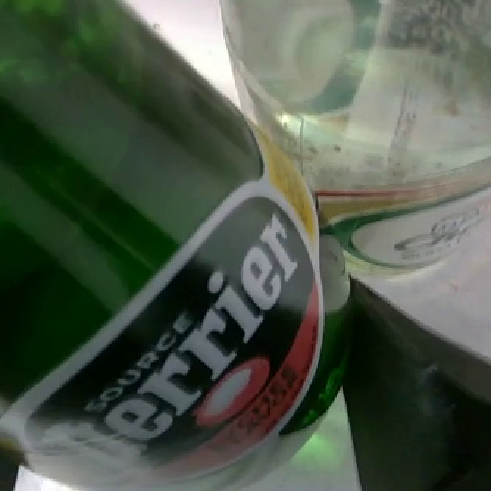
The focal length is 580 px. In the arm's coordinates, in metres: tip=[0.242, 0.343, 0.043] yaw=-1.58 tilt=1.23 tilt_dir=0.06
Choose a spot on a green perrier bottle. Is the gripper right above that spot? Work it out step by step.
Green perrier bottle: pixel (58, 334)
Spot straight below the gripper: (218, 314)
Error right in the image ≈ 0.007 m, ignoring height (the point only appears left of the landing spot because of the viewpoint)
Error up in the image ≈ -0.025 m
Image right, in the arm's axes = (cos(yaw), sin(yaw)) = (cos(-1.58), sin(-1.58)) = (-0.009, -1.000)
Image up, in the arm's axes = (-sin(yaw), cos(yaw)) = (1.000, -0.009)
Move = error right × image right + error up × image up = 0.007 × (-0.009, -1.000) + (-0.025) × (1.000, -0.009) = (-0.025, -0.007) m
New position = tip + move = (0.242, 0.343) + (-0.025, -0.007) = (0.217, 0.336) m
Distance to move = √((-0.025)² + (-0.007)²) = 0.026 m
Lined up (within 0.02 m)? 0.026 ≥ 0.02, so no
